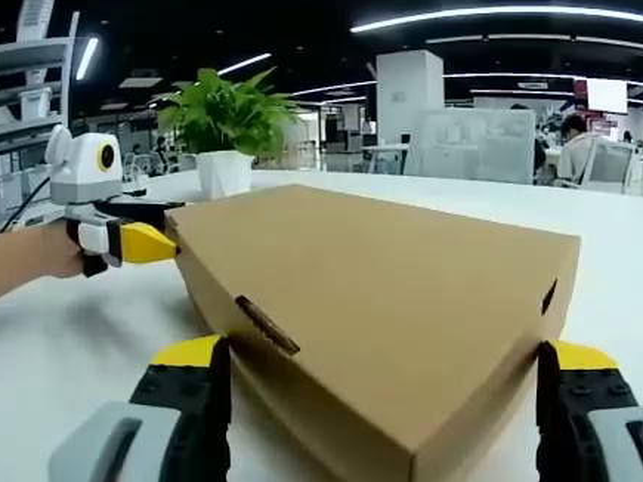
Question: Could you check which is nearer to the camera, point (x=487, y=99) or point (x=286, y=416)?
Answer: Point (x=286, y=416).

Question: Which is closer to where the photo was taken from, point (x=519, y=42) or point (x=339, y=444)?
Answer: Point (x=339, y=444).

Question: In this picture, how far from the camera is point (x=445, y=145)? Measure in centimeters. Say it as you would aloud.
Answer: Ninety-five centimetres.

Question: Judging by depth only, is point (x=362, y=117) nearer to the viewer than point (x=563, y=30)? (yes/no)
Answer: No.

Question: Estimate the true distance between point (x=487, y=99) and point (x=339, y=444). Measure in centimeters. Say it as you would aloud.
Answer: Six hundred seven centimetres.

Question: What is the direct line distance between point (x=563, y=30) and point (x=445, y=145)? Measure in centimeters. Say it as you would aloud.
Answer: Four hundred forty-four centimetres.

